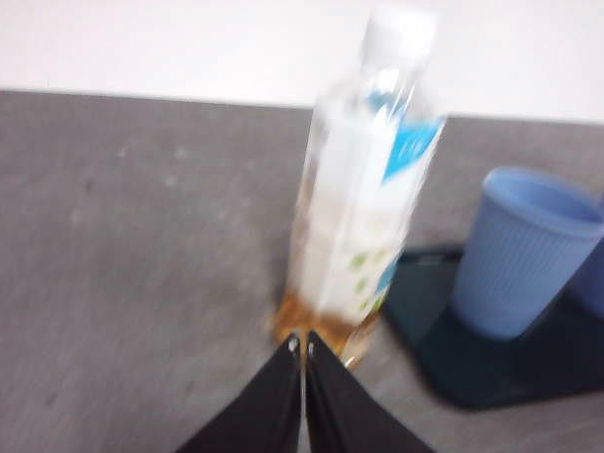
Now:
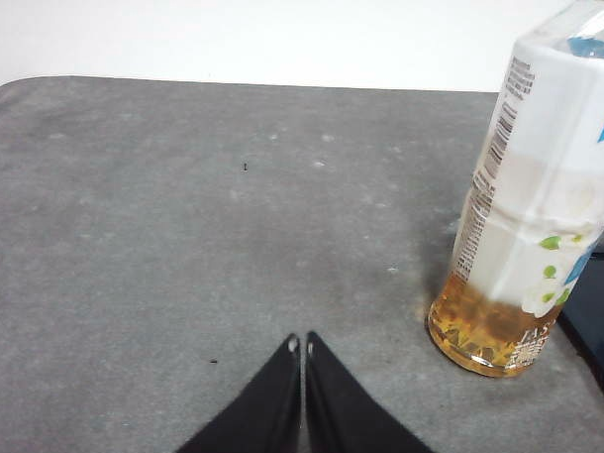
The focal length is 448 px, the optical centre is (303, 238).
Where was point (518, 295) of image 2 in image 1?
[339, 306]
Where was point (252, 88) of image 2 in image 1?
[99, 99]
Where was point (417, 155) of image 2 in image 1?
[268, 171]
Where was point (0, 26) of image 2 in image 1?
out of view
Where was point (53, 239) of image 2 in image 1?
out of view
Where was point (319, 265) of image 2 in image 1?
[169, 287]
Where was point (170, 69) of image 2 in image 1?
[1, 76]
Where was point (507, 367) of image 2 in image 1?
hidden
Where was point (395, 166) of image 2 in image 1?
[247, 182]
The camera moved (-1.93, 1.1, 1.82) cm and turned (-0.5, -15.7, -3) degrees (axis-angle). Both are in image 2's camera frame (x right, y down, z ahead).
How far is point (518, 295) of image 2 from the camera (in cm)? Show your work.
Same point in image 1: (339, 306)
Lens distortion: small
Corrected for the turn = (339, 306) rotated by (0.5, 15.7, 3) degrees = (465, 311)
Parallax in x = 465 − 518 = -53 px
Pixels from centre = 465 − 303 = 162 px
Depth = (focal length × move right − pixels from centre × move ahead) ÷ parallax = (448 × (-1.93) − 162 × 1.82) ÷ (-53) = (-864.64 − 294.84) ÷ (-53) = -1159.48 ÷ (-53) = 21.9 cm
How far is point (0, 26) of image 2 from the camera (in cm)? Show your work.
Same point in image 1: out of view, so can't triangulate
Depth ≈ 64.7 cm
